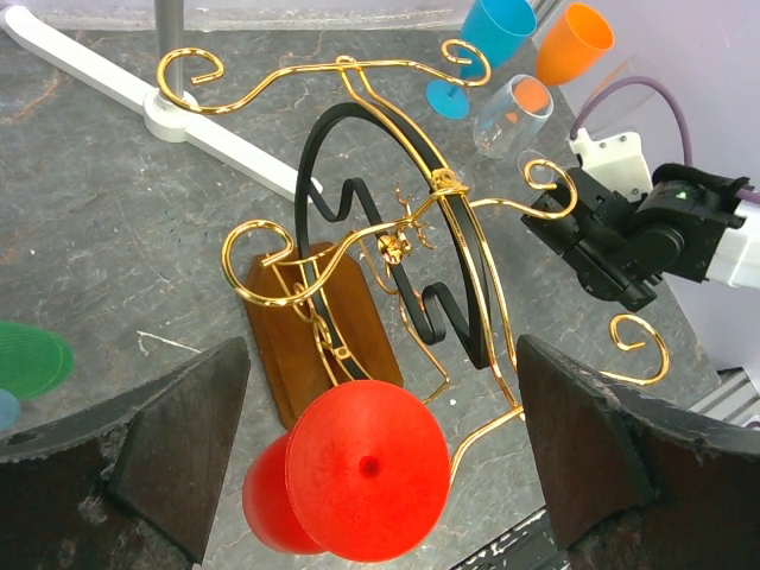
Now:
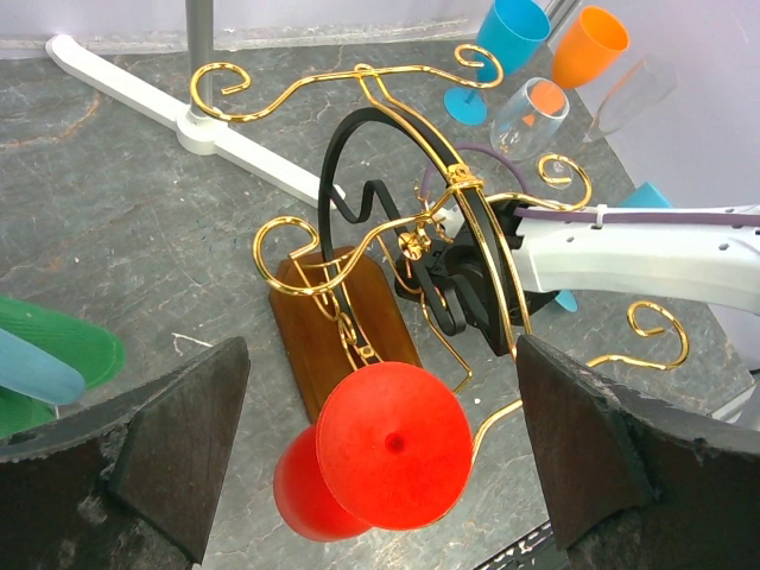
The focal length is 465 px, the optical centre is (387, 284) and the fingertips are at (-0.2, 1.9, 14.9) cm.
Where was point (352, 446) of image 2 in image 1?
[324, 470]
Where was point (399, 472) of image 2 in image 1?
[373, 498]
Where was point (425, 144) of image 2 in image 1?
[409, 145]
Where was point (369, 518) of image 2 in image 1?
[341, 549]
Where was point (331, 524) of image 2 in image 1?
[301, 540]
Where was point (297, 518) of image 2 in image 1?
[265, 531]
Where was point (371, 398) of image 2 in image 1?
[345, 418]
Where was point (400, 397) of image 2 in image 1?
[376, 417]
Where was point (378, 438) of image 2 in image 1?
[351, 462]
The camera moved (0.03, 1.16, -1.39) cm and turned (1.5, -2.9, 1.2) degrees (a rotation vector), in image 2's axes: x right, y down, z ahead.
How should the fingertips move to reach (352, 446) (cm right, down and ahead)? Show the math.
In image 1: (324, 470)
Lens distortion: small
With the camera's turn undone = (324, 470) rotated by (-1.5, 2.9, -1.2) degrees = (351, 484)
Parallax in y = 484 - 446 = 38 px
Pixels from centre = 484 - 284 = 200 px
Depth = (focal length * move down - pixels from centre * move ahead) / parallax = (465 * 1.16 - 200 * (-1.39)) / 38 = (539.4 - (-278)) / 38 = 817.4 / 38 = 21.5 cm
Right of the camera = (x - centre x) * depth / focal length = (352 - 387) * 21.5 / 465 = -1.6 cm
Down from the camera = (y - centre y) * depth / focal length = (446 - 284) * 21.5 / 465 = 7.5 cm
Offset = (right, down, depth) - fingertips = (-1.6, 7.5, 21.5) - (-0.2, 1.9, 14.9) = (-1.4, 5.6, 6.6) cm
Between the fingers? no
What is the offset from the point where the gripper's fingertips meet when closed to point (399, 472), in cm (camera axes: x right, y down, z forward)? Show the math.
In image 1: (373, 498)
Lens distortion: small
With the camera's turn undone = (373, 498) rotated by (-1.5, 2.9, -1.2) degrees = (401, 513)
Parallax in y = 513 - 472 = 41 px
Pixels from centre = 513 - 284 = 229 px
Depth = (focal length * move down - pixels from centre * move ahead) / parallax = (465 * 1.16 - 229 * (-1.39)) / 41 = (539.4 - (-318.31)) / 41 = 857.71 / 41 = 20.9 cm
Right of the camera = (x - centre x) * depth / focal length = (399 - 387) * 20.9 / 465 = 0.5 cm
Down from the camera = (y - centre y) * depth / focal length = (472 - 284) * 20.9 / 465 = 8.4 cm
Offset = (right, down, depth) - fingertips = (0.5, 8.4, 20.9) - (-0.2, 1.9, 14.9) = (0.7, 6.5, 6.0) cm
Between the fingers? no
